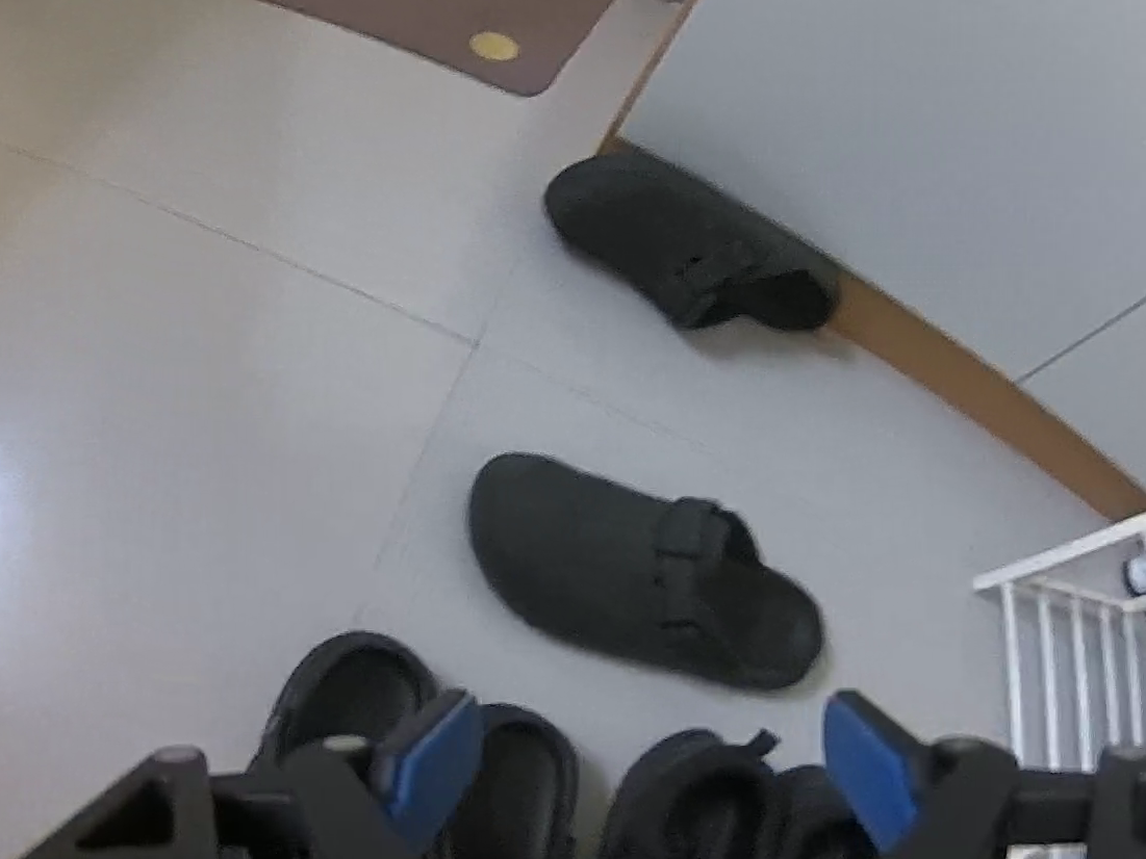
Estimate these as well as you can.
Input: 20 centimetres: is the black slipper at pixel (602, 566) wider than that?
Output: No
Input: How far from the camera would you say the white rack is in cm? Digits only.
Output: 80.8
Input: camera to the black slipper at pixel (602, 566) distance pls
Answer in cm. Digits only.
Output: 50.2
